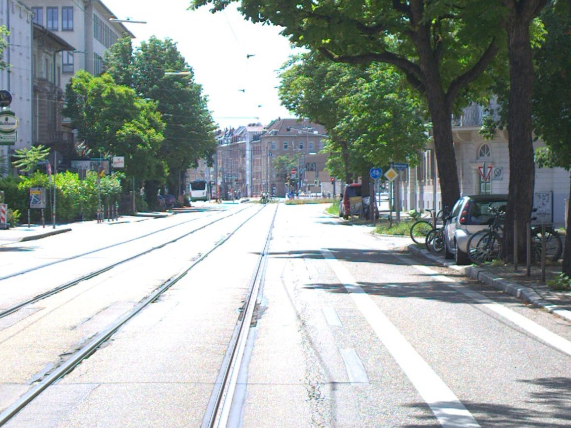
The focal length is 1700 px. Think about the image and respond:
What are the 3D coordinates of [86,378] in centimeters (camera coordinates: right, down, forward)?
(-157, 129, 1344)

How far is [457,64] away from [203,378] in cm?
3200

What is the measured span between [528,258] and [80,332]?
14.8 meters

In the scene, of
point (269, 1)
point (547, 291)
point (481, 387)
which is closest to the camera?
point (481, 387)

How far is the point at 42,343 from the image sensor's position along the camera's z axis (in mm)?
16460

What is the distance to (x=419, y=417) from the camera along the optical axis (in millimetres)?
11285

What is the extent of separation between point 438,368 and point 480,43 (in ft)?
114

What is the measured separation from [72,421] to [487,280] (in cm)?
1702

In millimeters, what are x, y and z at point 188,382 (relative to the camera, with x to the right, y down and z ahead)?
(-752, 1301, 13180)

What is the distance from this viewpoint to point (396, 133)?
6735 centimetres

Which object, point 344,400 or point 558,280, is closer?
point 344,400

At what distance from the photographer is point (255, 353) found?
15.7 meters

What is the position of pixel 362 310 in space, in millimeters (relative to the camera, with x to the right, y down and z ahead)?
(921, 1154, 20329)

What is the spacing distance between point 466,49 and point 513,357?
30.3 meters

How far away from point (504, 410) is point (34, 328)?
25.5 feet

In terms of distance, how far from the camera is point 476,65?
45.7 meters

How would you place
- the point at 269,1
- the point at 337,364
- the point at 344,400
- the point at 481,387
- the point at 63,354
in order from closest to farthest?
1. the point at 344,400
2. the point at 481,387
3. the point at 337,364
4. the point at 63,354
5. the point at 269,1

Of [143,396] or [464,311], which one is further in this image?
[464,311]

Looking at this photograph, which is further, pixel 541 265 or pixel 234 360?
pixel 541 265

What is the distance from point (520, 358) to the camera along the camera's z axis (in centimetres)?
1530

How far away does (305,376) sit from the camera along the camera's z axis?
13.7 meters

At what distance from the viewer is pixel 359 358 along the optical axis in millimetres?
14916

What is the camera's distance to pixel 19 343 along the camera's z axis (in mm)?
16378
